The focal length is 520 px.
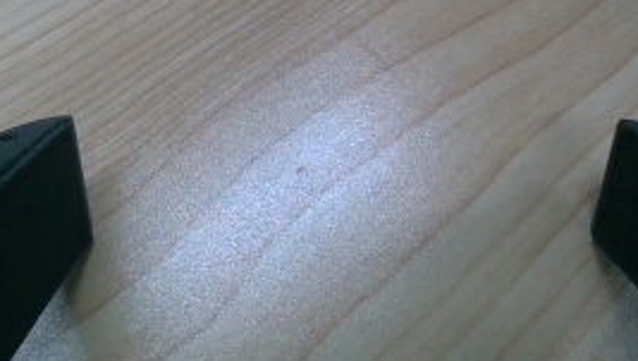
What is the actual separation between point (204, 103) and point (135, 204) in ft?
0.079

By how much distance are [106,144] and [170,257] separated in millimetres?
27

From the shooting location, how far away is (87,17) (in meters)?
0.111

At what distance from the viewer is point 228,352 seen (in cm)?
9.0

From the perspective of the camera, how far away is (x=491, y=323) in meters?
0.093

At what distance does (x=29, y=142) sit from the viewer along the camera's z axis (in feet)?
0.232

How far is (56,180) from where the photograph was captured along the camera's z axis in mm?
74

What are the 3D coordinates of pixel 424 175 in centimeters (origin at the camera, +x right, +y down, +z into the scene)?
(2.0, -0.1, 10.2)

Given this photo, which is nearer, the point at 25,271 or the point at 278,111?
the point at 25,271

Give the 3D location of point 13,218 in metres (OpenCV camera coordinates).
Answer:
(-0.039, 0.005, 0.065)

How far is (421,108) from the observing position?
10.6 centimetres

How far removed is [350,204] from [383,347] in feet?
0.085

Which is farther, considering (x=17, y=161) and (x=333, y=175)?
(x=333, y=175)

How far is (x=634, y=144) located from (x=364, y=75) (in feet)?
0.168

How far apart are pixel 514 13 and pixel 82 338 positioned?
110 millimetres

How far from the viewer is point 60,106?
0.339 ft

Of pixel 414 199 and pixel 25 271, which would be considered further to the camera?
pixel 414 199

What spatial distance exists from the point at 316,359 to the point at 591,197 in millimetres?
61

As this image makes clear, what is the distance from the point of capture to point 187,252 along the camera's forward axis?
3.74 inches

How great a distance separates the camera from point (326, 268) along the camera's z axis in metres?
0.095

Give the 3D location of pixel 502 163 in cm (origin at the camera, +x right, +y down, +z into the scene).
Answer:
(3.6, -0.3, 10.3)
